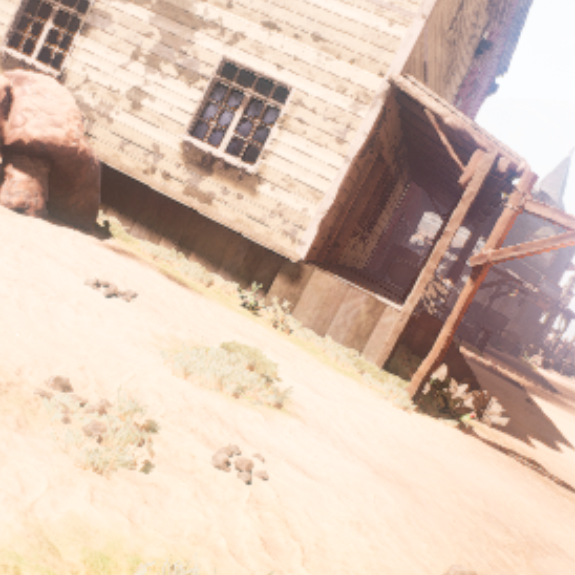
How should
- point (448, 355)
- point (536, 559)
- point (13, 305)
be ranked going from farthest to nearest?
1. point (448, 355)
2. point (536, 559)
3. point (13, 305)

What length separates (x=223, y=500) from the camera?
3.78 m

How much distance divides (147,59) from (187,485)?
359 inches

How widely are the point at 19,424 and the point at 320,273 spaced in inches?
293

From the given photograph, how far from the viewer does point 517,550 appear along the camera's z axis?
18.5 feet

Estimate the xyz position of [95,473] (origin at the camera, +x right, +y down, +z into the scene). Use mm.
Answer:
(-979, 926, 3331)

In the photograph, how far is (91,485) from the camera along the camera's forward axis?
3.19 m

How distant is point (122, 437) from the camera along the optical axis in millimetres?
3674

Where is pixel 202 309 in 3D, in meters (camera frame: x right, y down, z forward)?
(-1.12, 0.26, 8.51)

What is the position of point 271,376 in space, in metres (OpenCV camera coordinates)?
(-0.20, 0.89, 6.91)

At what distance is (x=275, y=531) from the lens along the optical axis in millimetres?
3784

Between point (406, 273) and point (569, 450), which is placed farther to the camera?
point (406, 273)

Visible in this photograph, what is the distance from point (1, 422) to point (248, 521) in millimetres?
1401

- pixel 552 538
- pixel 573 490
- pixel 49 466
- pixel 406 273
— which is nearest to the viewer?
pixel 49 466

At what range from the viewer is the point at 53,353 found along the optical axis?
4540 millimetres

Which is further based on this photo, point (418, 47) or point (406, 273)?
point (406, 273)

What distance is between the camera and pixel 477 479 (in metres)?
7.24

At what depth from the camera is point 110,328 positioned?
5.73 m

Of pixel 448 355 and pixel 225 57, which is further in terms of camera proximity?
pixel 448 355

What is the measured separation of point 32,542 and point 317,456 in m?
3.05

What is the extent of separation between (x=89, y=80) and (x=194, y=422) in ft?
28.1

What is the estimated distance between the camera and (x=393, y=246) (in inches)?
1000

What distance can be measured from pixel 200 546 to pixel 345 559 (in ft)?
3.42
